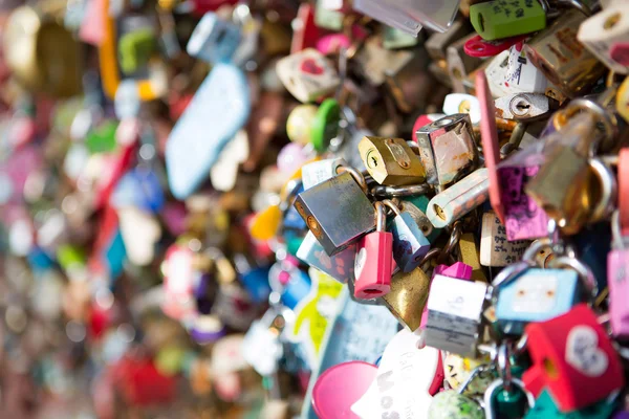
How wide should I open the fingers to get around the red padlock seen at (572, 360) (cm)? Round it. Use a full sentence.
To fit around the red padlock seen at (572, 360), the fingers should spread 4 cm.
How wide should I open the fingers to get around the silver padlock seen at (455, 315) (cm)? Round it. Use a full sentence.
To fit around the silver padlock seen at (455, 315), the fingers should spread 4 cm.
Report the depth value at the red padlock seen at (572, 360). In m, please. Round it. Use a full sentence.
Seen from the camera, the red padlock seen at (572, 360) lies at a depth of 0.42 m.
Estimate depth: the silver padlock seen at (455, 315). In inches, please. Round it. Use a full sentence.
Seen from the camera, the silver padlock seen at (455, 315) lies at a depth of 19 in.
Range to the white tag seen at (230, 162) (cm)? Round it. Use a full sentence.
The white tag seen at (230, 162) has a depth from the camera of 76 cm.
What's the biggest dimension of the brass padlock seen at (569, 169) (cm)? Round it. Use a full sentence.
Measured along its longest side, the brass padlock seen at (569, 169) is about 6 cm.
